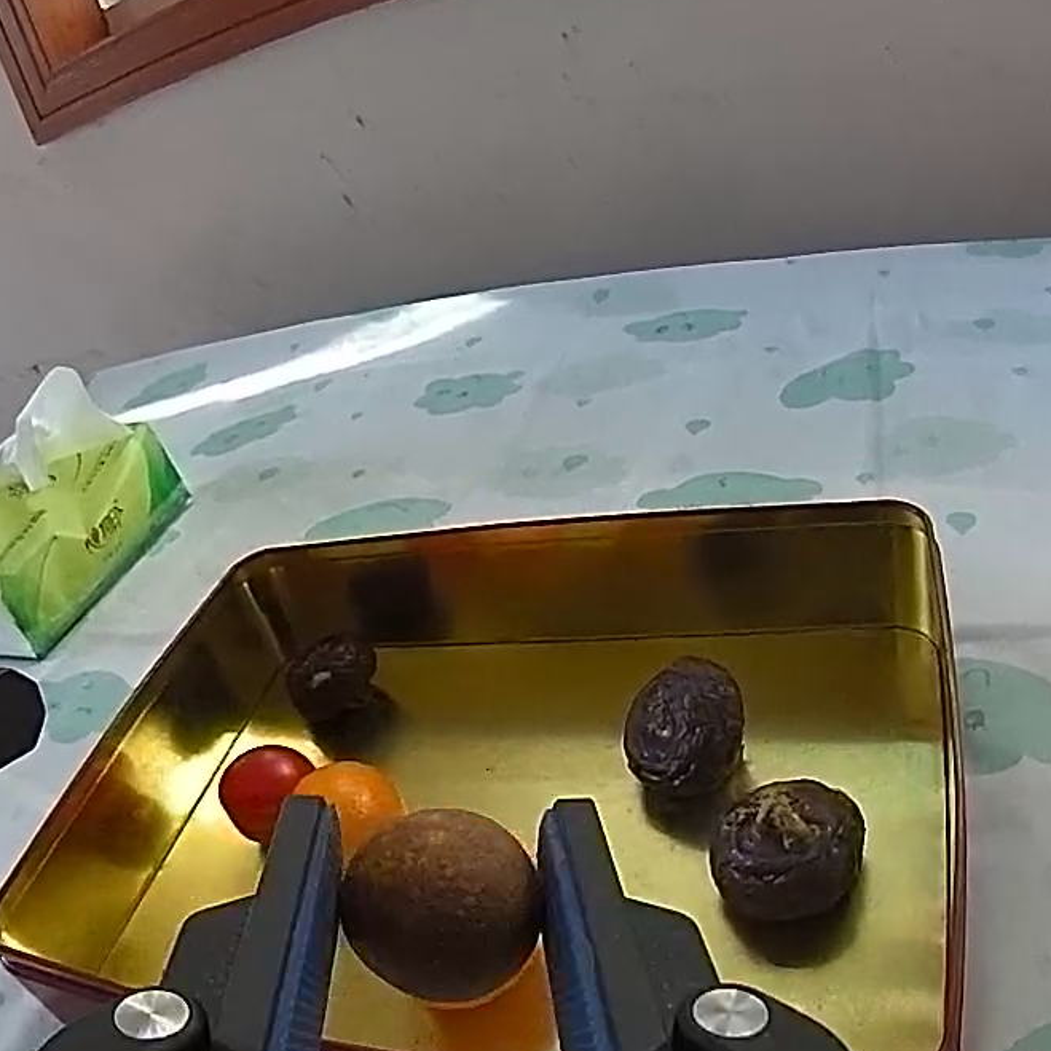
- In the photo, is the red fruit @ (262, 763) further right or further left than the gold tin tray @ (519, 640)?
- left
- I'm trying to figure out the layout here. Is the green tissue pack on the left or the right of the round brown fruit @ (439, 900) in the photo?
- left
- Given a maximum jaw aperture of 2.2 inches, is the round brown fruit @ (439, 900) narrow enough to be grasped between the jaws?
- yes
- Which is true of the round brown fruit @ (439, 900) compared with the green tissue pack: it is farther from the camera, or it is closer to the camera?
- closer
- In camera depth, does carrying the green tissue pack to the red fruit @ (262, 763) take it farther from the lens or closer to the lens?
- closer
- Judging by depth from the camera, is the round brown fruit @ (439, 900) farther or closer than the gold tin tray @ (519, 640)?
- closer
